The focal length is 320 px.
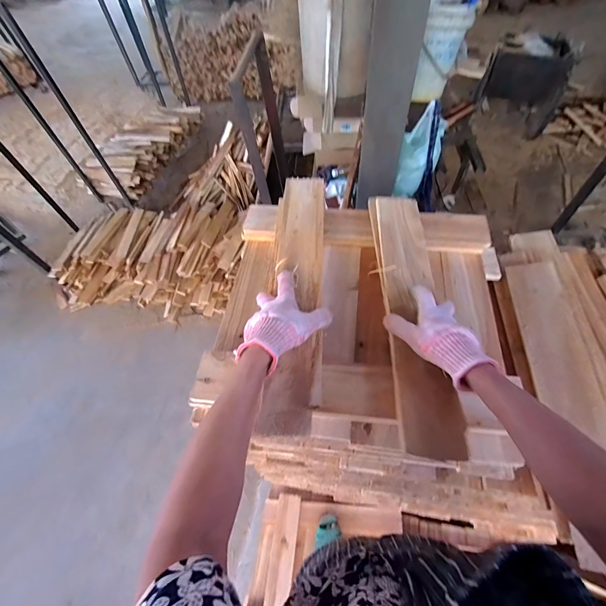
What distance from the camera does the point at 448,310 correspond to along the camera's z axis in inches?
19.44

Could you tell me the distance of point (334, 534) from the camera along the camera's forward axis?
110.1 cm

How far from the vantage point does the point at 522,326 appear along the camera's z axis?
60.1 cm

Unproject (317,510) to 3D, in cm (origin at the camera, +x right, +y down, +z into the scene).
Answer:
(5.2, 75.5, 116.5)

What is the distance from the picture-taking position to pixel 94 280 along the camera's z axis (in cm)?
209.7

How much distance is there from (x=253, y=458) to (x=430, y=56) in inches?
47.89

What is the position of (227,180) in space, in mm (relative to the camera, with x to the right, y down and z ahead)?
(-616, -993, 2603)

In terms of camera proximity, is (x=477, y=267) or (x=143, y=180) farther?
(x=143, y=180)

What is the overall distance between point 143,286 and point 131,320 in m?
0.412

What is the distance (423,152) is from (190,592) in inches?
51.47

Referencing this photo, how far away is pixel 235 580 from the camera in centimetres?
150.9

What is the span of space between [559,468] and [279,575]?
3.563ft

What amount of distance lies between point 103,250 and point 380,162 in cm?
187.4

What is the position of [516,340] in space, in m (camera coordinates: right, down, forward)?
(0.401, 0.071, 0.601)

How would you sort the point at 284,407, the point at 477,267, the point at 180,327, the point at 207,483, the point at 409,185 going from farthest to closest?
the point at 180,327
the point at 409,185
the point at 477,267
the point at 284,407
the point at 207,483

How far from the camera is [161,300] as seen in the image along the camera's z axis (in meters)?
2.156

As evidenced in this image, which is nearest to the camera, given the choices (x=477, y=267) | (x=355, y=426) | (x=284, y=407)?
(x=284, y=407)

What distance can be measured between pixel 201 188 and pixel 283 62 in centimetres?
138.2

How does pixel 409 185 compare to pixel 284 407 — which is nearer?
pixel 284 407

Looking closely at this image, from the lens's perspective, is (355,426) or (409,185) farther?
(409,185)

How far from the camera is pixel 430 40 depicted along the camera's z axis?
0.941 meters

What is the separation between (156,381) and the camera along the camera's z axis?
2.235 m

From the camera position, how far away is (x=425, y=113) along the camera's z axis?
43.39 inches
